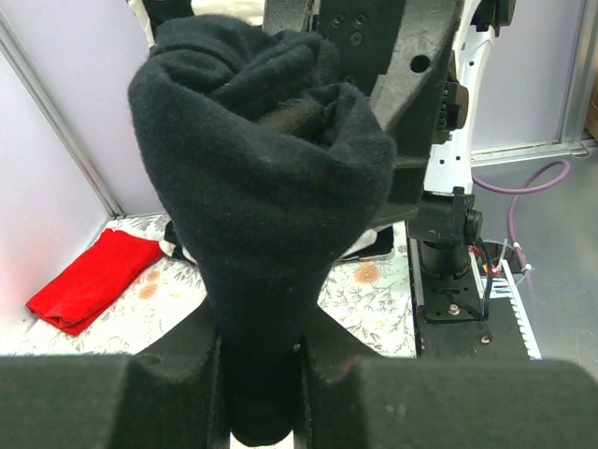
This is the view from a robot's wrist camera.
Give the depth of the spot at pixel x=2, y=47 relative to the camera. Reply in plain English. From the lens, the spot at pixel x=2, y=47 is about 0.768 meters away.
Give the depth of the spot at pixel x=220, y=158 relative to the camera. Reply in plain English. From the lens, the spot at pixel x=220, y=158 is about 0.069 meters away.
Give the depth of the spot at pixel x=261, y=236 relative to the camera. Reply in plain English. From the lens, the spot at pixel x=261, y=236 is about 0.073 meters away.
